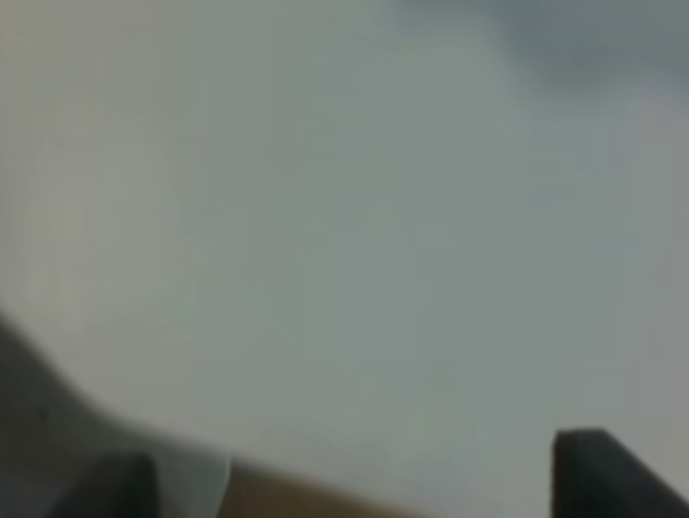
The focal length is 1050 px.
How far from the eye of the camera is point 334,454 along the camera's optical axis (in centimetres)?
33.0

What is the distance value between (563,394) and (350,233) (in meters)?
0.081

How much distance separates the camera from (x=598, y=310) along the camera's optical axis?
318 mm

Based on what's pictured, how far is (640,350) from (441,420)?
0.207 feet

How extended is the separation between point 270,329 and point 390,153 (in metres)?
0.065

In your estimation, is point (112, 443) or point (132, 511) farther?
point (112, 443)

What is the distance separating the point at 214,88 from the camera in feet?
0.999

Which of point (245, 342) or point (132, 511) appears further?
point (245, 342)

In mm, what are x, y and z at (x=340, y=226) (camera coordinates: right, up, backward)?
(-1, 10, -314)

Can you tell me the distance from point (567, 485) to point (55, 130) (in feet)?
0.764

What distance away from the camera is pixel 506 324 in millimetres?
319

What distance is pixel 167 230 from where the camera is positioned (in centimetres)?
31.4

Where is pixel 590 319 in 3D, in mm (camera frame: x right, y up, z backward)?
(73, -18, -319)

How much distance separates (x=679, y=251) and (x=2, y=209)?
20.1 centimetres

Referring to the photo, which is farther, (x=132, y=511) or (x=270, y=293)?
(x=270, y=293)

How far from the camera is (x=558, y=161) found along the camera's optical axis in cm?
30.8

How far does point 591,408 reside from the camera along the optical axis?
325mm

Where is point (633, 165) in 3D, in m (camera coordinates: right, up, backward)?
(0.083, 0.027, -0.308)

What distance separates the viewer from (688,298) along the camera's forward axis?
317mm

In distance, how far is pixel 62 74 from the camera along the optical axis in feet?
0.997

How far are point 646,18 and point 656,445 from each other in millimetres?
127
